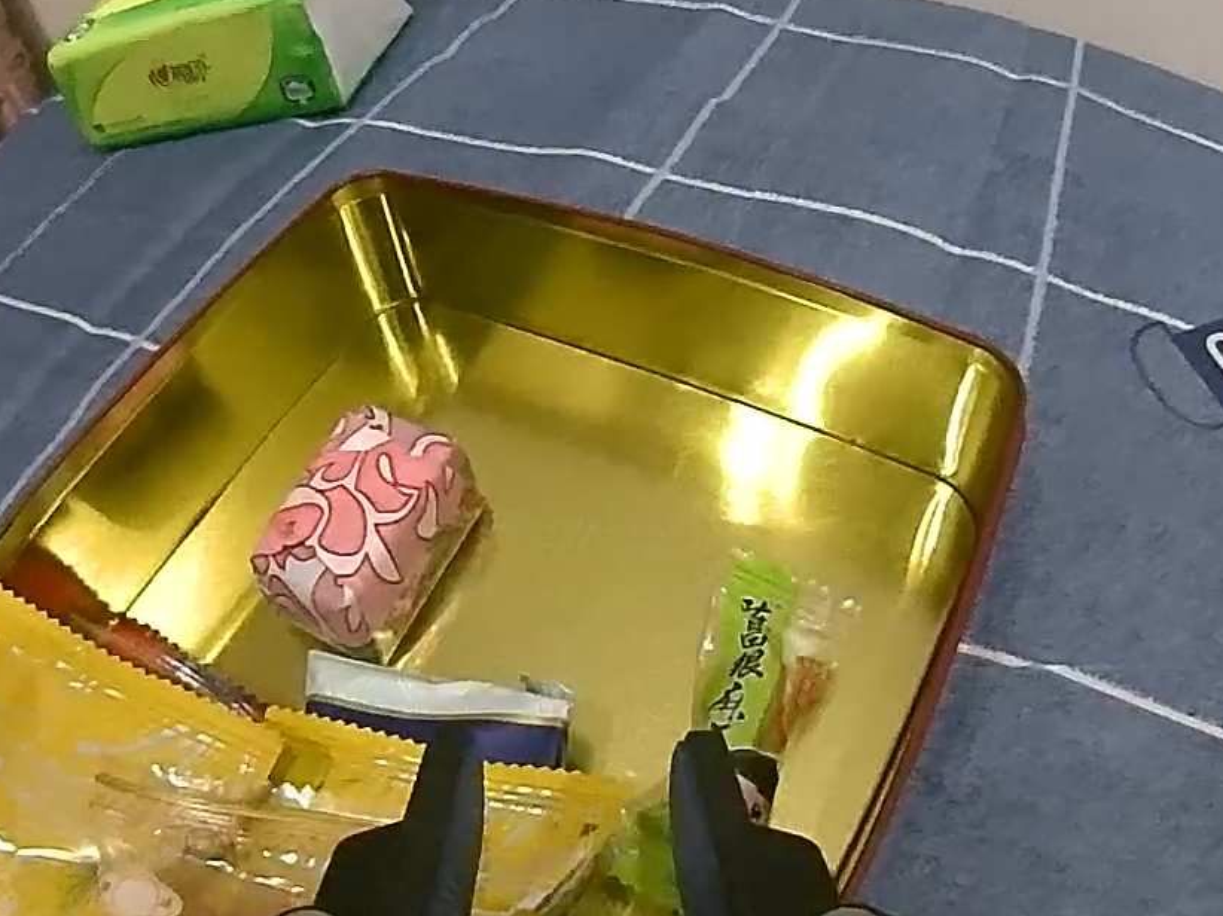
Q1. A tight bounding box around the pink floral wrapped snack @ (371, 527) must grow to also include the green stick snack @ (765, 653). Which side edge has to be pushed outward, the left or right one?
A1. right

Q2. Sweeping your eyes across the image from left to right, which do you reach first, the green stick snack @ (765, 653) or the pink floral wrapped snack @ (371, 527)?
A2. the pink floral wrapped snack

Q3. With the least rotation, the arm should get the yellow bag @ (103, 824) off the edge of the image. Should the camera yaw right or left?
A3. right

